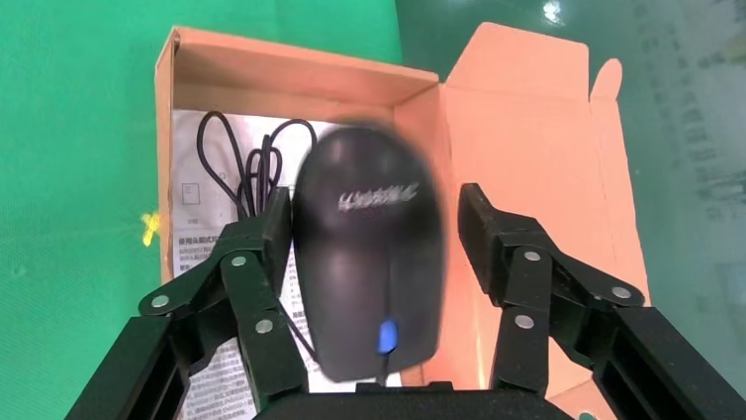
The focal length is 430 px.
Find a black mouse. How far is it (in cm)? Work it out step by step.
Location: (366, 207)
Endpoints: (296, 258), (443, 243)
Apparent span = √((443 - 296)² + (258 - 243)²) = 148 px
True span ≈ 4.9 cm
Depth = focal length · true span / apparent span = 430 · 4.9 / 148 = 14.2 cm
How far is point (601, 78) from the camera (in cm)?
38.2
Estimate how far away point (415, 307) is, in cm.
14.3
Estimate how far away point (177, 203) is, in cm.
23.7
